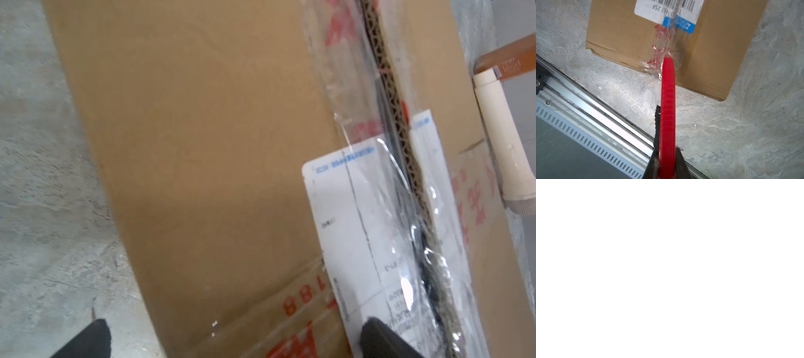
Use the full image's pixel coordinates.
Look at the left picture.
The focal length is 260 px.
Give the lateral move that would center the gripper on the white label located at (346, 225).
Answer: 0.042 m to the right
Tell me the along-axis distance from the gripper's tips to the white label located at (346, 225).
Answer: 0.017 m
